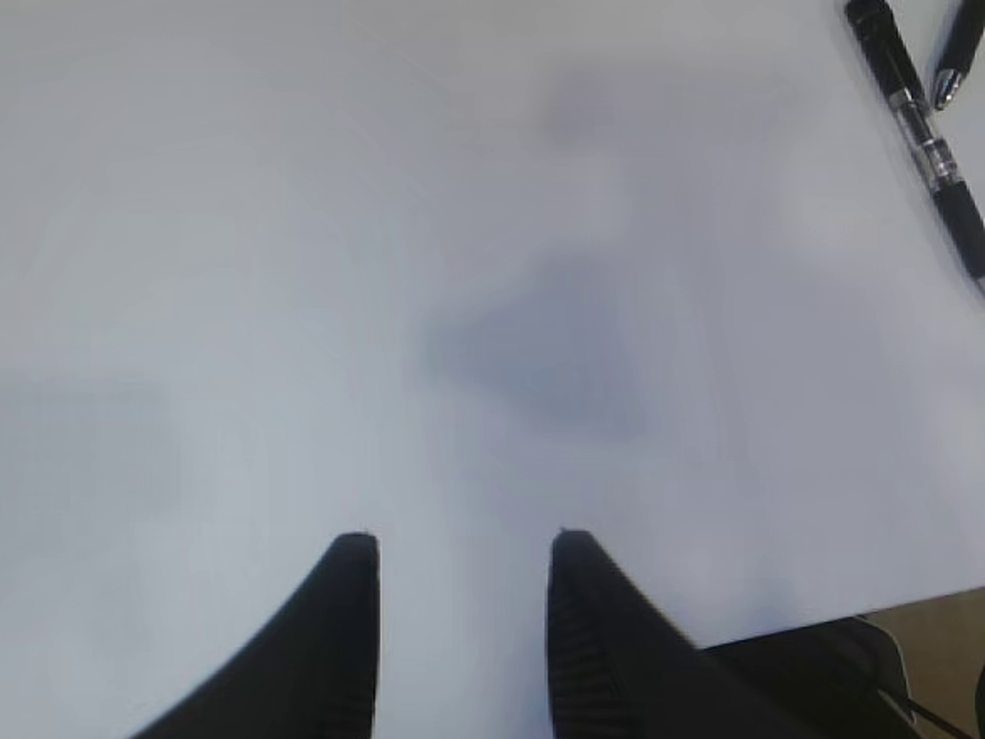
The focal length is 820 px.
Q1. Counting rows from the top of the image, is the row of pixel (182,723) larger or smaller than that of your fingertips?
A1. Larger

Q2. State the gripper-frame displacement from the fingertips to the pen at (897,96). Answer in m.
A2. Right: 0.176 m / up: 0.057 m / forward: 0.253 m

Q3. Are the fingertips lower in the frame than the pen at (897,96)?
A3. Yes

